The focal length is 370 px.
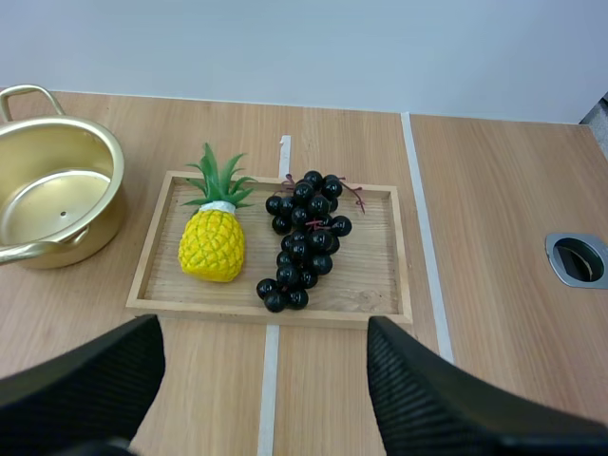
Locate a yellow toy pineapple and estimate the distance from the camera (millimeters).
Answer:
(216, 237), 324 millimeters

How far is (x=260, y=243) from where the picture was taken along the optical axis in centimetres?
38.9

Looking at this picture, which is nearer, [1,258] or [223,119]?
[1,258]

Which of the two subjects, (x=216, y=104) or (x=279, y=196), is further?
(x=216, y=104)

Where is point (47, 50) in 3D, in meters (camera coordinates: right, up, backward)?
(-0.322, 0.223, -0.450)

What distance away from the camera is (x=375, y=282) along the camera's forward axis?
37.3 centimetres

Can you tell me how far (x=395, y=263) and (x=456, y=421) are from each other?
12.76 inches

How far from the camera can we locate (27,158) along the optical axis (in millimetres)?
387

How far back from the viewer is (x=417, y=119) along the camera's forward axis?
0.515 meters

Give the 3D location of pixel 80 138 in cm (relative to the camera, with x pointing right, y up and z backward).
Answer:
(-24.3, 10.0, -38.9)

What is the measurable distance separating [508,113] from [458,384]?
1.802 ft

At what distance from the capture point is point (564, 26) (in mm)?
413

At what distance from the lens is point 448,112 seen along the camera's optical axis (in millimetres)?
518

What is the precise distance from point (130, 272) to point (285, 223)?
0.165 meters

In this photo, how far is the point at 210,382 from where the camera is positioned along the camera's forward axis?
1.057 ft

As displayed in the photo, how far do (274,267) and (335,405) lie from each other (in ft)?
0.461

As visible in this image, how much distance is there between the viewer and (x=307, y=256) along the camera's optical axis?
1.094 ft

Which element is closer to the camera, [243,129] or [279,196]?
[279,196]
